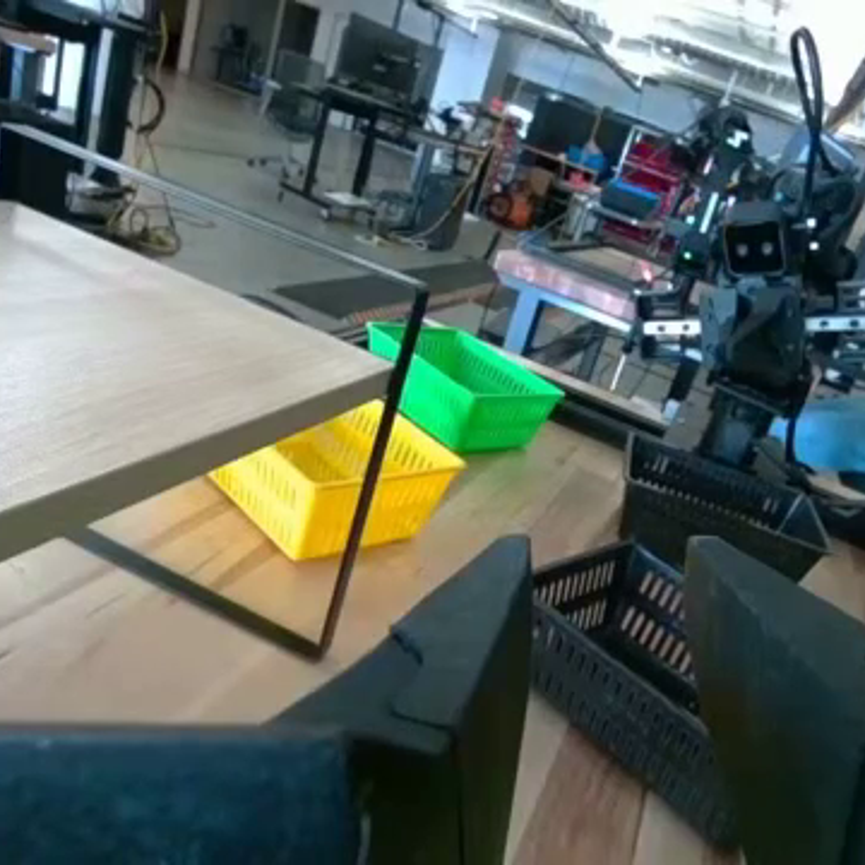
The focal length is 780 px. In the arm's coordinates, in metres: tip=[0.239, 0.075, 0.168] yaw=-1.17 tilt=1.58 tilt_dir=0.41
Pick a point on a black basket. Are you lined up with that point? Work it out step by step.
Black basket: at (611, 673)
Where the gripper would land if lowered vertically: (522, 824)
Offset right in the picture ~ 0.063 m
Offset up in the picture ~ 0.194 m
Picture right, in the arm's axes = (cos(yaw), sin(yaw)) = (cos(-1.17), sin(-1.17)) = (0.390, -0.921)
Picture up, in the arm's axes = (-sin(yaw), cos(yaw)) = (0.921, 0.390)
Move = offset right * picture right + offset up * picture up = 0.063 * (0.390, -0.921) + 0.194 * (0.921, 0.390) = (0.203, 0.018) m
New position = tip + move = (0.239, 0.075) + (0.203, 0.018) = (0.442, 0.093) m
Length of the move = sqrt(0.203**2 + 0.018**2) = 0.204 m
Lined up (within 0.02 m)? 0.204 >= 0.02, so no
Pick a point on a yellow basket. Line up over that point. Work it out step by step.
Yellow basket: at (291, 484)
Where the gripper would land if lowered vertically: (522, 824)
Offset right in the picture ~ -0.110 m
Offset up in the picture ~ 0.279 m
Picture right, in the arm's axes = (cos(yaw), sin(yaw)) = (cos(-1.17), sin(-1.17)) = (0.390, -0.921)
Picture up, in the arm's axes = (-sin(yaw), cos(yaw)) = (0.921, 0.390)
Move = offset right * picture right + offset up * picture up = -0.110 * (0.390, -0.921) + 0.279 * (0.921, 0.390) = (0.214, 0.210) m
New position = tip + move = (0.239, 0.075) + (0.214, 0.210) = (0.453, 0.285) m
Length of the move = sqrt(0.214**2 + 0.210**2) = 0.300 m
Lined up before the move (within 0.02 m)? 0.300 >= 0.02, so no
